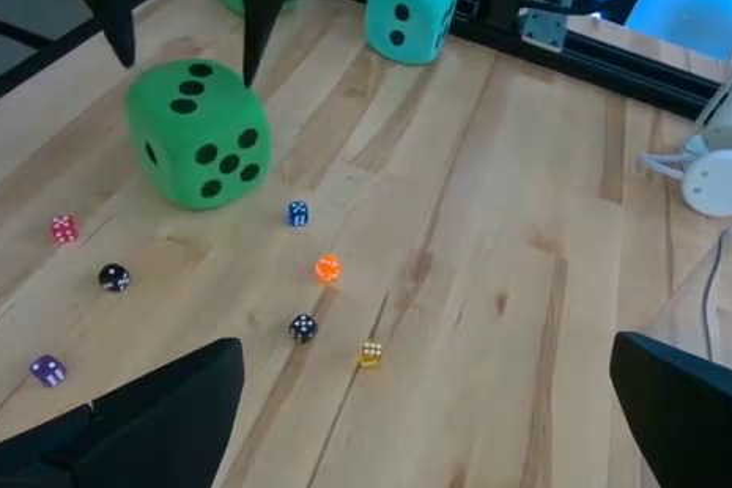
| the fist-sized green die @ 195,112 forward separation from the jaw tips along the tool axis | 0.260 meters |
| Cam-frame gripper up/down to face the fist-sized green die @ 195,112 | up |
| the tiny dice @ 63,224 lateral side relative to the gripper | left |
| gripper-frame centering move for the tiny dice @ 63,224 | left by 0.234 meters; down by 0.033 meters |
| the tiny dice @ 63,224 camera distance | 0.348 meters |
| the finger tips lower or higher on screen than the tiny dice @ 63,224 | lower |
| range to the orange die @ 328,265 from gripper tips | 0.268 meters |
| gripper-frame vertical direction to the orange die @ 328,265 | down |
